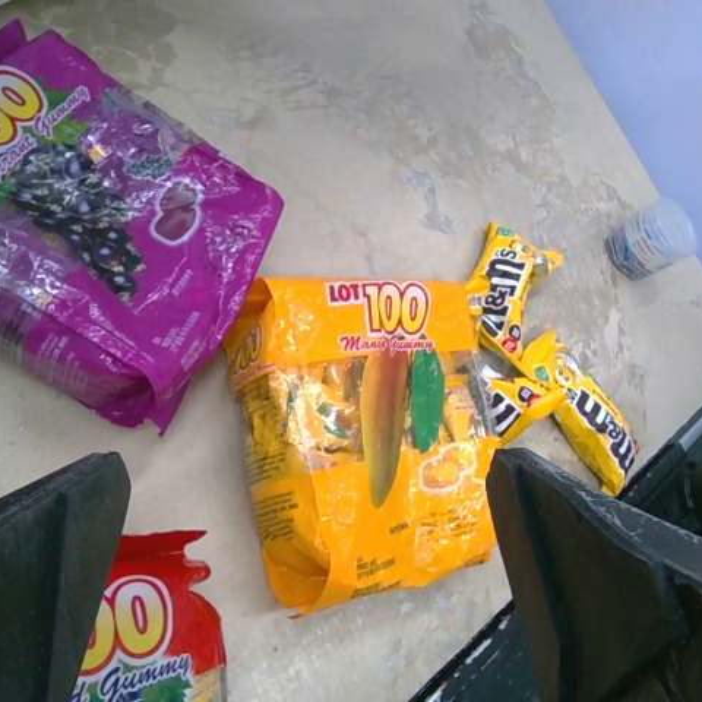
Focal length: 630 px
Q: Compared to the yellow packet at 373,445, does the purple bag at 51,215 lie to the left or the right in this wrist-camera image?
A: Left
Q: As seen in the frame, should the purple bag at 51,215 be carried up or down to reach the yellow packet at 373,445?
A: Down
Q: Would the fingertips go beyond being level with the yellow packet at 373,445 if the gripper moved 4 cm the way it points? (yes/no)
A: No
